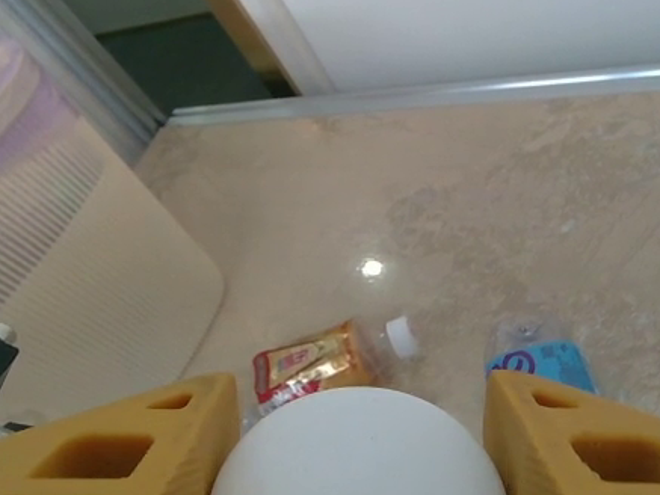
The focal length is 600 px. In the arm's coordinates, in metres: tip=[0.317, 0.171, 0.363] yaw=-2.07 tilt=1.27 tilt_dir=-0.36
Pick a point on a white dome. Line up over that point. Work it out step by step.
White dome: at (357, 468)
Going straight down, the gripper lands at: (363, 399)
Gap right in the image ≈ 0.003 m
Gap up in the image ≈ -0.013 m
Image right, in the arm's axes = (cos(yaw), sin(yaw)) = (cos(-2.07), sin(-2.07)) = (-0.479, -0.878)
Image up, in the arm's axes = (-sin(yaw), cos(yaw)) = (0.878, -0.479)
Move = gap right × image right + gap up × image up = 0.003 × (-0.479, -0.878) + (-0.013) × (0.878, -0.479) = (-0.013, 0.004) m
New position = tip + move = (0.317, 0.171) + (-0.013, 0.004) = (0.304, 0.175) m
Distance to move = √((-0.013)² + 0.004²) = 0.014 m
Lined up before moving (within 0.02 m)? 0.014 < 0.02, so yes
